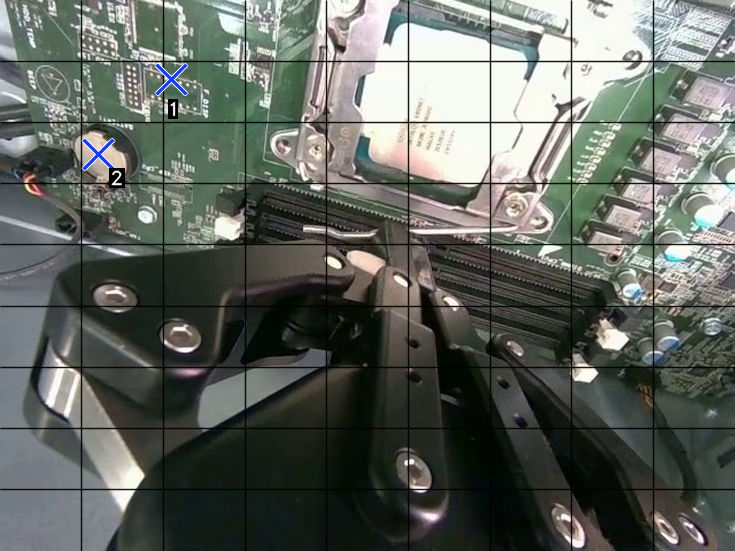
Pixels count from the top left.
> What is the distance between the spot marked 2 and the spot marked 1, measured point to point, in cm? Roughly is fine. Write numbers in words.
Four centimetres
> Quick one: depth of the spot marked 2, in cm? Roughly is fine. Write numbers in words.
Seventeen centimetres
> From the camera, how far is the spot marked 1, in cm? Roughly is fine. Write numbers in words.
Fifteen centimetres
